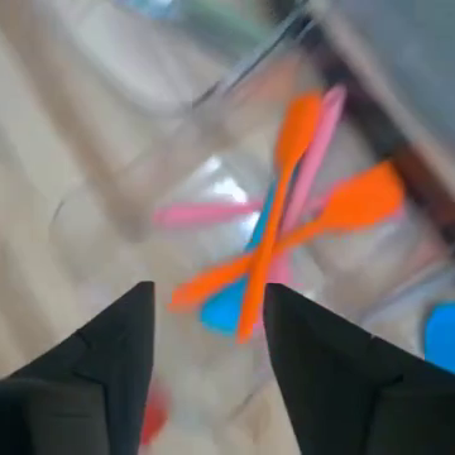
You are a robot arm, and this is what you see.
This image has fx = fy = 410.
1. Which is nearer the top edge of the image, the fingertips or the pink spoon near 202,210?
the pink spoon near 202,210
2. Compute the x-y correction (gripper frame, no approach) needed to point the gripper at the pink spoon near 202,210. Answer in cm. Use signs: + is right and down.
1.3, 5.1
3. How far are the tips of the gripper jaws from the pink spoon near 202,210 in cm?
24.5
